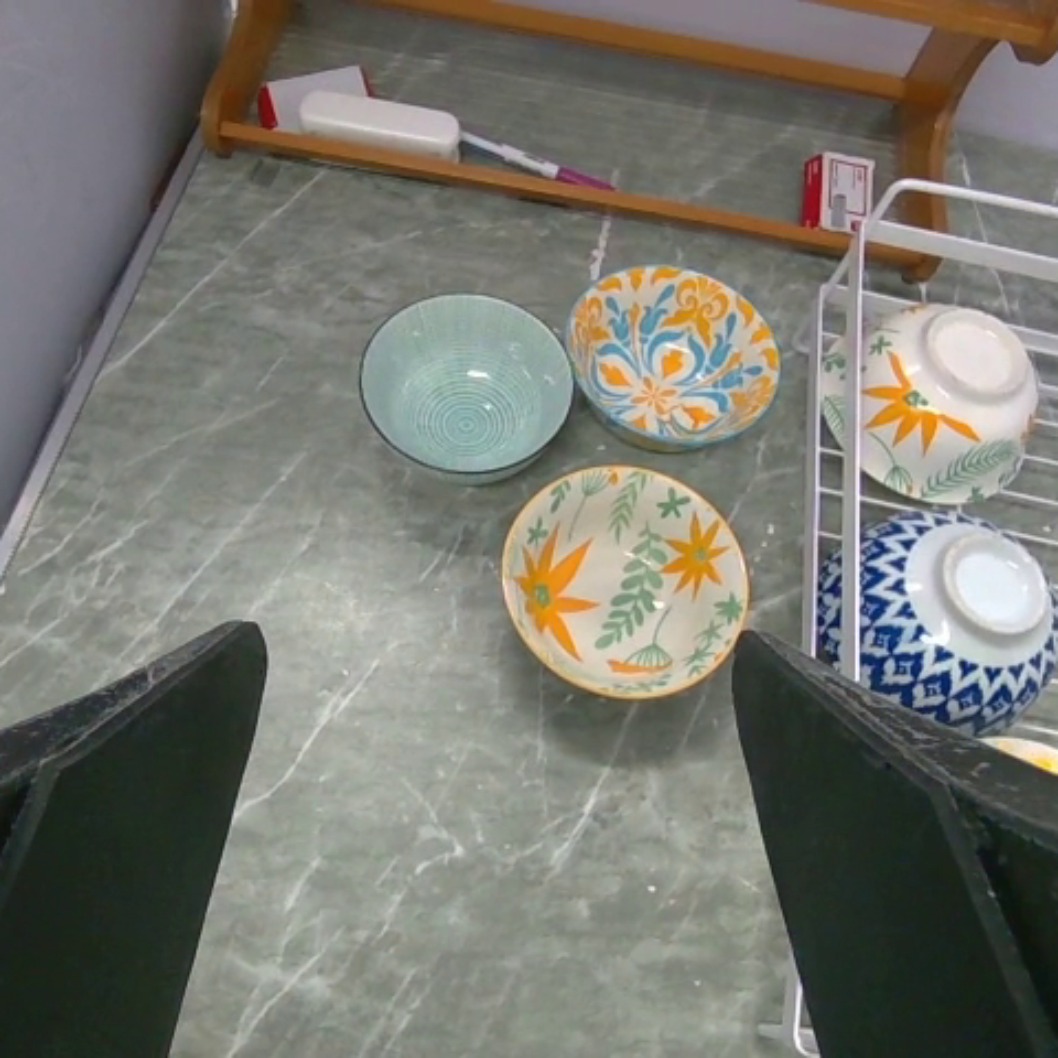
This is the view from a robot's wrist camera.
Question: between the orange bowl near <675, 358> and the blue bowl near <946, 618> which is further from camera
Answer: orange bowl

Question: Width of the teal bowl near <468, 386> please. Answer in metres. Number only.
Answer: 0.112

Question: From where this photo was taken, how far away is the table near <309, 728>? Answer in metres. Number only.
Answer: 0.427

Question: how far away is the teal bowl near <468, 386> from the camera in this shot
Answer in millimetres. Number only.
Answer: 484

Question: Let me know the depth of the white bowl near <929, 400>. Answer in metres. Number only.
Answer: 0.433

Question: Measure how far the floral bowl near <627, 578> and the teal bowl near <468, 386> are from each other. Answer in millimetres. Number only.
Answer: 138

